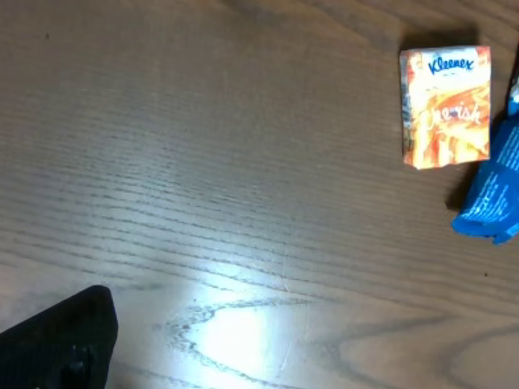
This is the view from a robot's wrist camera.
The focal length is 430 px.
What left-right and up-down translation of the end effector aligns it with the orange pack located at (445, 73), leaving depth alone? Give it in inches. Answer in JSON. Count right and up as positive.
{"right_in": 3.0, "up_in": 0.2}
remaining end effector advance to the orange pack located at (445, 73)? Give it in inches. Answer in JSON.
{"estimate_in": 7.3}
